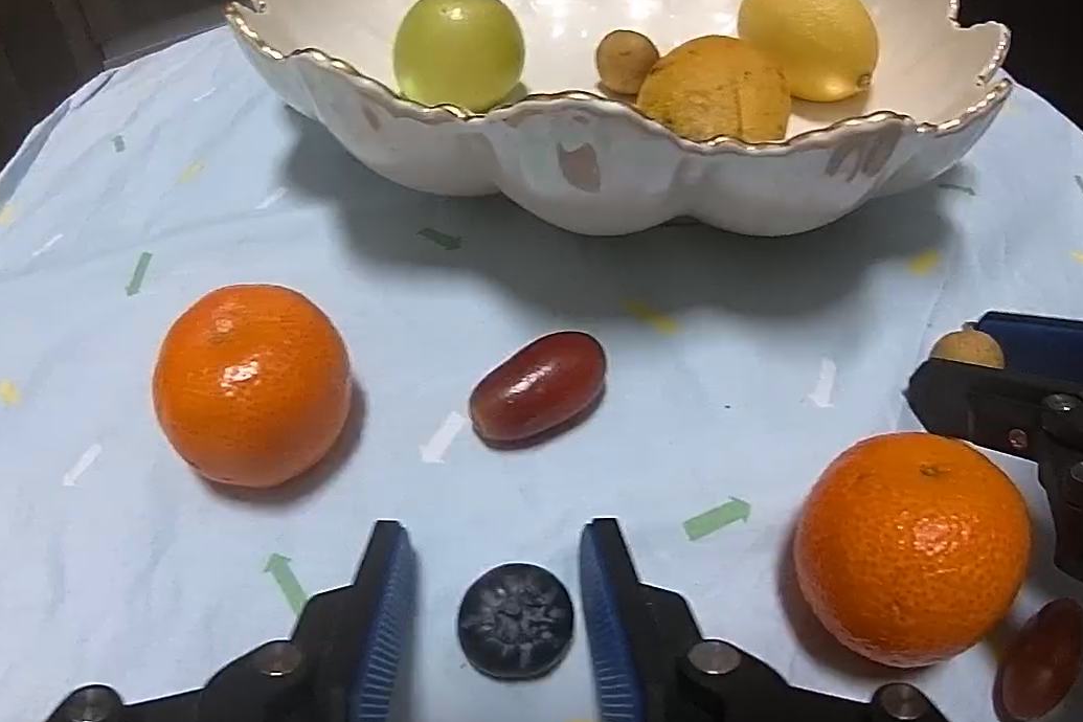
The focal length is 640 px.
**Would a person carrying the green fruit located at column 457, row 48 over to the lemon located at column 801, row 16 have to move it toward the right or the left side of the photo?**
right

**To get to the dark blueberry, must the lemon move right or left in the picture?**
left

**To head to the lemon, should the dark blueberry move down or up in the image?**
up

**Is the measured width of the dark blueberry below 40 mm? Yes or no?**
yes

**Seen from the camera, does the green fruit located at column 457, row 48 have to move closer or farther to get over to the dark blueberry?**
closer

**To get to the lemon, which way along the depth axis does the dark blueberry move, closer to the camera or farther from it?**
farther

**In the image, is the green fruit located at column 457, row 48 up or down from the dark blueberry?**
up

